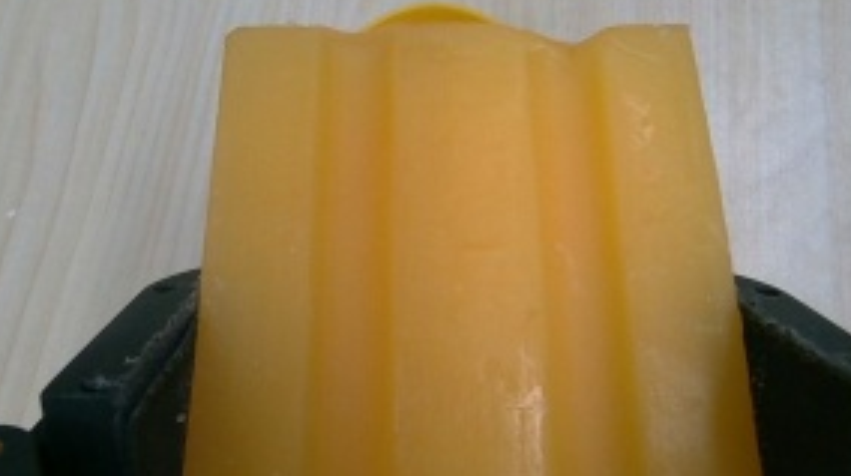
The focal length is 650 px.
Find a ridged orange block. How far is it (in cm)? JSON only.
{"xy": [471, 441], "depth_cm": 7.5}
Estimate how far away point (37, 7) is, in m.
0.24
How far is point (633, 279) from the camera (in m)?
0.08
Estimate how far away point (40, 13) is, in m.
0.24
